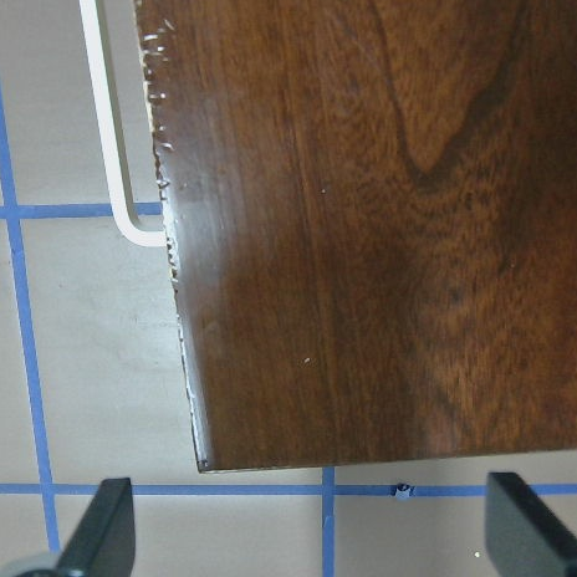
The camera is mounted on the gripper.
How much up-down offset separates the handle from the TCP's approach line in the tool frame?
Up 3.2 inches.
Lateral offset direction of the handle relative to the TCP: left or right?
Left.
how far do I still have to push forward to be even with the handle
5.0 inches.
